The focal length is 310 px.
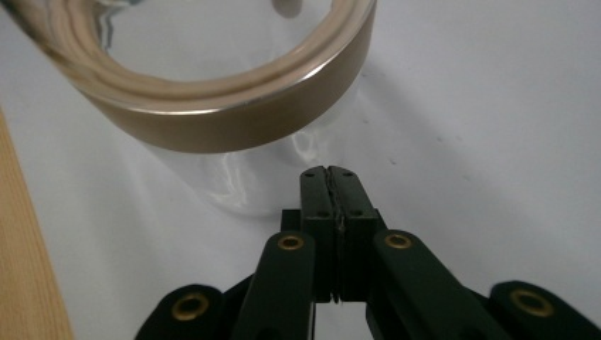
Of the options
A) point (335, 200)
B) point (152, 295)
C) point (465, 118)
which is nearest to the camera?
point (335, 200)

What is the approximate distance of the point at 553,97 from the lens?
0.512 ft

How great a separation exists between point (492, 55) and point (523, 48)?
1.8cm

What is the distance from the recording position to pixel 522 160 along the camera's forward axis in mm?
145

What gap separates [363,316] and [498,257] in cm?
6.3

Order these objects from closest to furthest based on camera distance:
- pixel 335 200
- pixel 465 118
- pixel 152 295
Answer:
pixel 335 200 → pixel 152 295 → pixel 465 118

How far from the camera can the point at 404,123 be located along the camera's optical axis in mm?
157

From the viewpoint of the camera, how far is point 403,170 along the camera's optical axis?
148mm

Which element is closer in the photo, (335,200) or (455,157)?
(335,200)

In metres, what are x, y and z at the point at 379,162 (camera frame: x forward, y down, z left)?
(0.151, -0.004, -0.039)

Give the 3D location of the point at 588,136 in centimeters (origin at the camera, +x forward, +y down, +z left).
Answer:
(14.7, -1.6, -13.9)

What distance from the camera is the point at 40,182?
0.156m

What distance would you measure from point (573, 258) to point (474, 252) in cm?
3.9

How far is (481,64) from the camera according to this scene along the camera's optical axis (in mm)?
167

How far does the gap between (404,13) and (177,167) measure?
157 millimetres

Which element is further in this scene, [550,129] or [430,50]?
[430,50]

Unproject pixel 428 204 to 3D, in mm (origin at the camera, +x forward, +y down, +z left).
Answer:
(142, 16, -60)

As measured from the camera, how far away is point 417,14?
18.2 cm

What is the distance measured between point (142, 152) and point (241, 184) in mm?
57

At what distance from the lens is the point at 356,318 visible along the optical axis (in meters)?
0.128

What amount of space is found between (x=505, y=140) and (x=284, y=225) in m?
0.126

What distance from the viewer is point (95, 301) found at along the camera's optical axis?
133 mm
